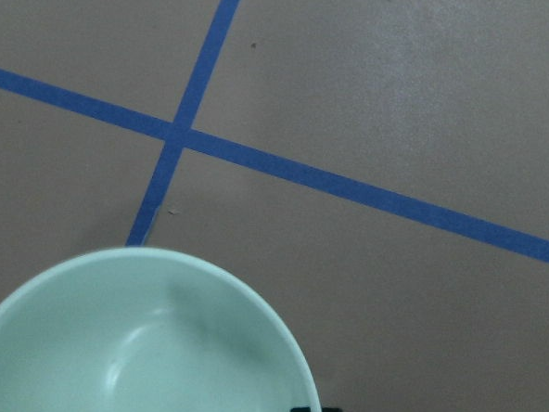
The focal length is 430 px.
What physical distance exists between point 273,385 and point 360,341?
4.6cm

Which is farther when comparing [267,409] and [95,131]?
[95,131]

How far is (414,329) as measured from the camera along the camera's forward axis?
0.654ft

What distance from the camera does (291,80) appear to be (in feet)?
0.719

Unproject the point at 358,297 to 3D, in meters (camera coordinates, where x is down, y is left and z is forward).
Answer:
(0.043, -0.040, 0.203)

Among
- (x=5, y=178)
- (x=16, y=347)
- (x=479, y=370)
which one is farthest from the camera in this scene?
(x=5, y=178)

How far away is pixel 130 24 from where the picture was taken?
0.751 feet

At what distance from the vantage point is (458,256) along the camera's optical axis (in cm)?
20.2

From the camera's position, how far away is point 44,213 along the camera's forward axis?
0.218 m

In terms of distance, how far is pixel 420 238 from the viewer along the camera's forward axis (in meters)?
0.205

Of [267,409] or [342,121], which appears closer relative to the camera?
[267,409]

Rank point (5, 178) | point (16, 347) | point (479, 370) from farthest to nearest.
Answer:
point (5, 178)
point (479, 370)
point (16, 347)

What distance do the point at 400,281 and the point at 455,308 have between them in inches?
1.10

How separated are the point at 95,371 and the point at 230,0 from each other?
0.641ft

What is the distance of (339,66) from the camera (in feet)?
0.717

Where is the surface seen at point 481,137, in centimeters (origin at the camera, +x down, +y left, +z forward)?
(-3.4, -10.2, 20.9)

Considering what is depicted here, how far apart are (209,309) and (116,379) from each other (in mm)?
54

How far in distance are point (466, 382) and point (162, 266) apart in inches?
5.74

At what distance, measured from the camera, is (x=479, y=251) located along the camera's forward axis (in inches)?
7.96

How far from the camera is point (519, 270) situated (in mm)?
200

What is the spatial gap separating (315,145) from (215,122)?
0.173 feet

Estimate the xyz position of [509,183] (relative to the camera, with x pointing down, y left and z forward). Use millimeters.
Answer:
(-11, -114, 206)

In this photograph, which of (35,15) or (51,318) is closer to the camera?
(51,318)
